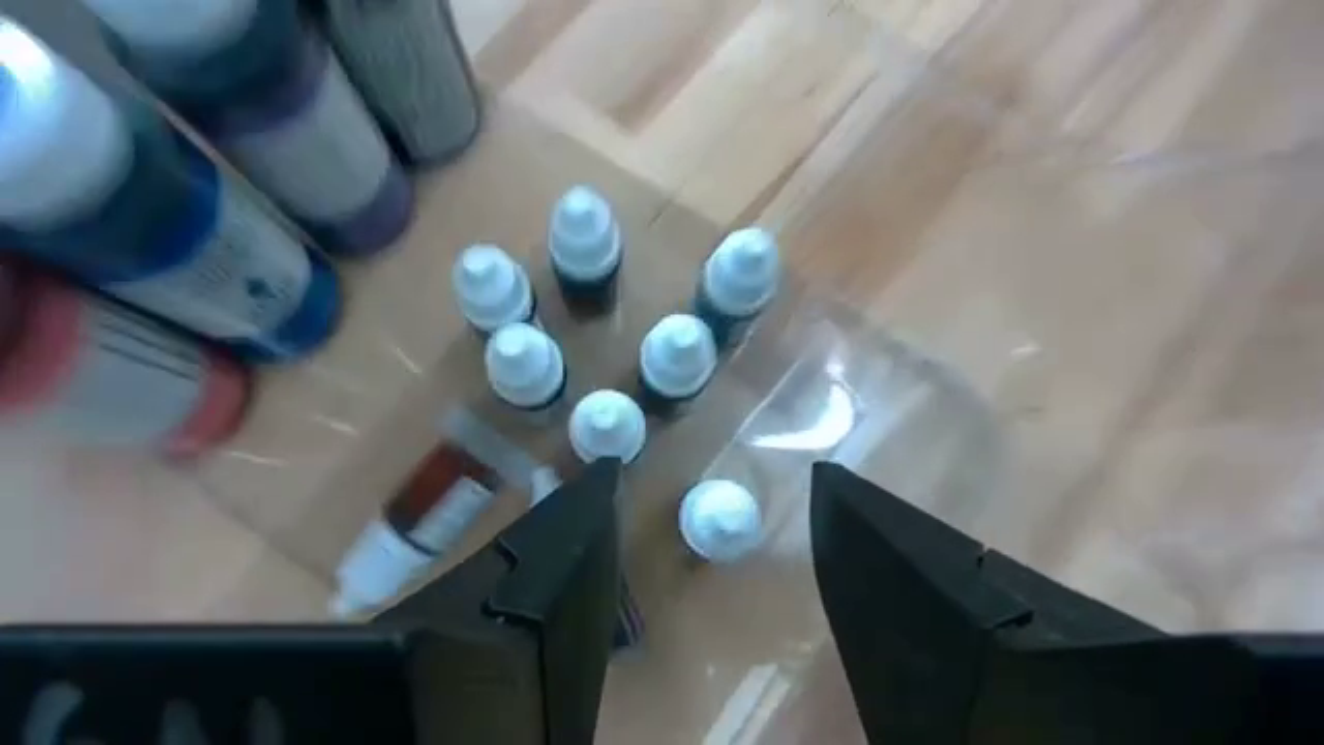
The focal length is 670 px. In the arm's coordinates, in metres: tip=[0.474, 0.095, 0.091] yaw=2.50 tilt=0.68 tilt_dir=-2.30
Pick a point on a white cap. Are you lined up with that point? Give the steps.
White cap: at (718, 508)
Spot straight below the gripper: (706, 519)
Error right in the picture: about 0.002 m
Error up in the picture: about 0.002 m
Picture right, in the arm's axes = (cos(yaw), sin(yaw)) = (cos(2.50), sin(2.50)) = (-0.801, 0.598)
Picture up, in the arm's axes = (-sin(yaw), cos(yaw)) = (-0.598, -0.801)
Move = error right * picture right + error up * picture up = 0.002 * (-0.801, 0.598) + 0.002 * (-0.598, -0.801) = (-0.003, 0.000) m
Target = tip + move = (0.474, 0.095) + (-0.003, 0.000) = (0.471, 0.095) m
Length of the move = sqrt((-0.003)^2 + 0.000^2) = 0.003 m
Lined up (within 0.02 m)? 0.003 < 0.02, so yes
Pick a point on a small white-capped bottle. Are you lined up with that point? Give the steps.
Small white-capped bottle: at (677, 350)
Spot straight below the gripper: (706, 519)
Error right in the picture: about -0.006 m
Error up in the picture: about 0.036 m
Picture right, in the arm's axes = (cos(yaw), sin(yaw)) = (cos(2.50), sin(2.50)) = (-0.801, 0.598)
Picture up, in the arm's axes = (-sin(yaw), cos(yaw)) = (-0.598, -0.801)
Move = error right * picture right + error up * picture up = -0.006 * (-0.801, 0.598) + 0.036 * (-0.598, -0.801) = (-0.017, -0.032) m
Target = tip + move = (0.474, 0.095) + (-0.017, -0.032) = (0.457, 0.063) m
Length of the move = sqrt((-0.017)^2 + (-0.032)^2) = 0.036 m
Lined up (within 0.02 m)? 0.036 >= 0.02, so no
